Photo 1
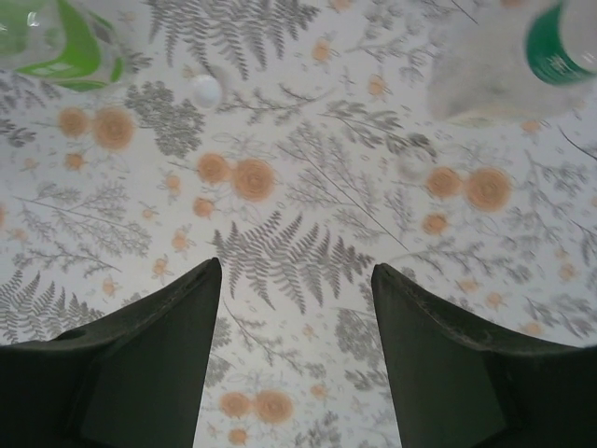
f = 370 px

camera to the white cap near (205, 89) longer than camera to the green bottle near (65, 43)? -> Yes.
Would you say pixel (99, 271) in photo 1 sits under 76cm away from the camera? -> Yes.
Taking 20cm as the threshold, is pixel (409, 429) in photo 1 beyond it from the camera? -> No.
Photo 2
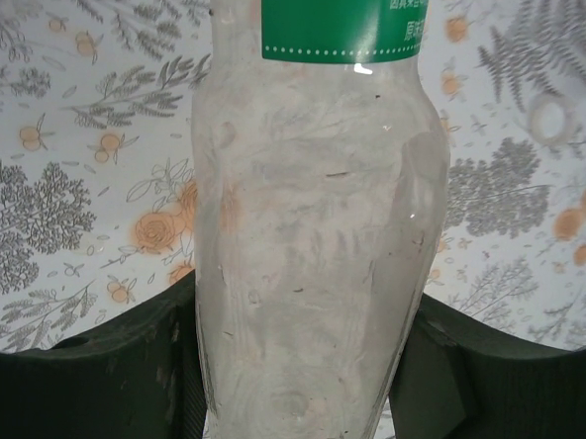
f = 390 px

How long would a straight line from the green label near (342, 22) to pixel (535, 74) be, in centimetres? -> approx 35.1cm
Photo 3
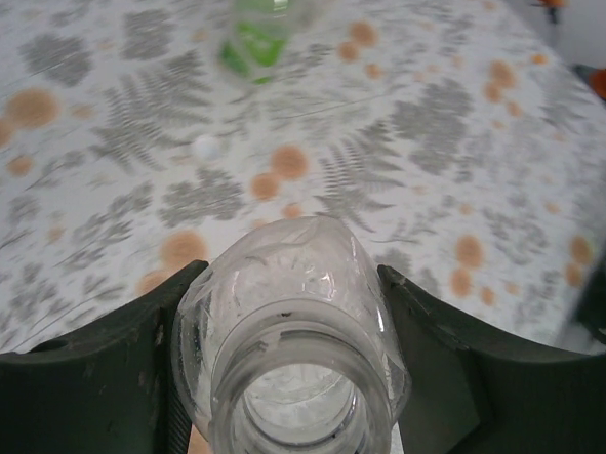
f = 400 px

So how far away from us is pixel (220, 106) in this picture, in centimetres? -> Around 42.4cm.
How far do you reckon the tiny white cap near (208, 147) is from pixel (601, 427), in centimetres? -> approx 39.9cm
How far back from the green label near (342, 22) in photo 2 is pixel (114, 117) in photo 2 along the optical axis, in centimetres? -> 19.7cm.
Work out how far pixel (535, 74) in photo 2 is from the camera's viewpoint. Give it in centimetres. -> The depth is 33.2cm.
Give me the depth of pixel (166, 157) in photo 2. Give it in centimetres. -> 26.9cm, roughly.
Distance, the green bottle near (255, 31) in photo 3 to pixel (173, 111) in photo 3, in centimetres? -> Looks like 11.9cm.
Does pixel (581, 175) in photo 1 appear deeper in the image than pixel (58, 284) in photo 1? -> No.
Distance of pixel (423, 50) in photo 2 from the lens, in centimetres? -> It's about 30.4cm away.
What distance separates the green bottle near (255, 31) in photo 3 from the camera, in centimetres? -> Maybe 35.1cm.
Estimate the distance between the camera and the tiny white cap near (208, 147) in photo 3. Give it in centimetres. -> I'd say 40.8cm.
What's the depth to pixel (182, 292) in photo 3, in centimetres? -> Pixel (182, 292) in photo 3 sits about 11.6cm away.
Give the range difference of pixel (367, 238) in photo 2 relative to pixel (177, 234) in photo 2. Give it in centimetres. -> Looks like -20.6cm.
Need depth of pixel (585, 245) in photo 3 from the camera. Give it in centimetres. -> Roughly 54.8cm.
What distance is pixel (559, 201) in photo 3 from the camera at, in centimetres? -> Looks like 55.3cm.
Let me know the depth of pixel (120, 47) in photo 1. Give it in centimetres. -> Roughly 34.4cm.
